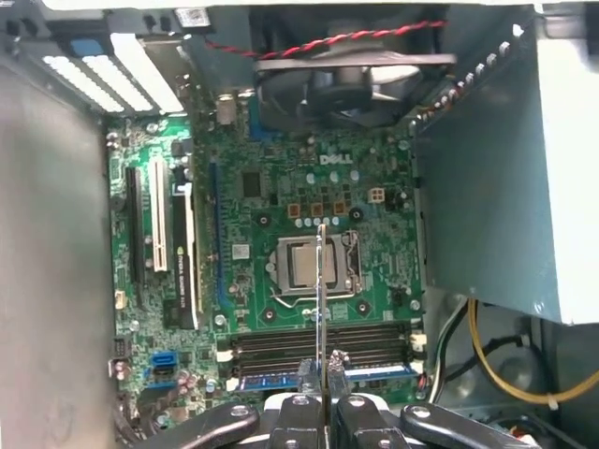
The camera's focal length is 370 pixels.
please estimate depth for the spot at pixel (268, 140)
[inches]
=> 11.9 inches
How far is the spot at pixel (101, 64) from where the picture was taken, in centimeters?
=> 20.7 centimeters
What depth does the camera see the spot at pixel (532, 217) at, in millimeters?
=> 178 millimeters
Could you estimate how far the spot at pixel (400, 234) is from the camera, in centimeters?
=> 30.5 centimeters
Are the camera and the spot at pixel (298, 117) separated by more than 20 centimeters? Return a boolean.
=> True
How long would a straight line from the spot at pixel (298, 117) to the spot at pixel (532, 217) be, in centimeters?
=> 14.6 centimeters
